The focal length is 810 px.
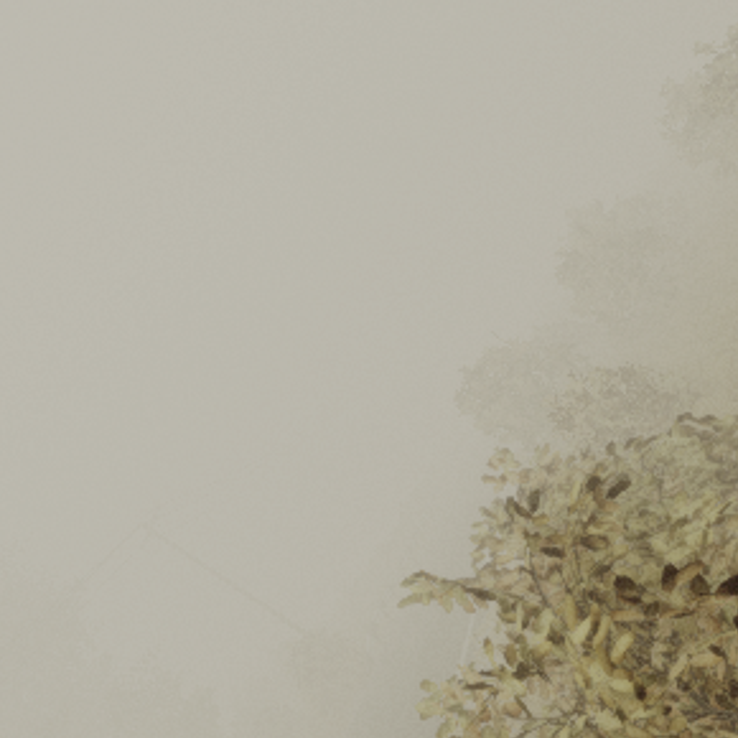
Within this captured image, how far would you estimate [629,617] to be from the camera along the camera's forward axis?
3735mm

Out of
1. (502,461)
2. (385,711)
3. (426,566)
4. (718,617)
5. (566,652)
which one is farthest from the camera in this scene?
(426,566)

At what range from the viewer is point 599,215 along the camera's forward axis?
30645 mm

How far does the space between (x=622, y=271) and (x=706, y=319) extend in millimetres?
7781

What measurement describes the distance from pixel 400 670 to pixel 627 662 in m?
19.6

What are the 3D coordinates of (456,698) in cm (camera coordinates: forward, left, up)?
(456, -44, -179)

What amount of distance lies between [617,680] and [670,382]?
1202 centimetres

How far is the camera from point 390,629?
3319 cm

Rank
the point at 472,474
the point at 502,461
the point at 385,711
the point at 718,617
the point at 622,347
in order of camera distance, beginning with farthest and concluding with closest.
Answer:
the point at 472,474, the point at 622,347, the point at 385,711, the point at 502,461, the point at 718,617

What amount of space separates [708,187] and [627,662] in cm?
2904

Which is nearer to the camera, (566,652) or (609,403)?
(566,652)

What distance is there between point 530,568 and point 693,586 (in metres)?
1.10

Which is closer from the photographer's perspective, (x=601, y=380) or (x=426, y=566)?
(x=601, y=380)

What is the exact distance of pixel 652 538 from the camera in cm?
455

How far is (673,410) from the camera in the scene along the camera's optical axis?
1491 cm

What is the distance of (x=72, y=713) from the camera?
3170 centimetres

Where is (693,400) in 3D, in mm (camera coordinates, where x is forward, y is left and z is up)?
(14444, -5235, -519)

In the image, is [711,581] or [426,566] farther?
[426,566]

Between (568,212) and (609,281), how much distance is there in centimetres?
823

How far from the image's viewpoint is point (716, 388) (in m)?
15.0
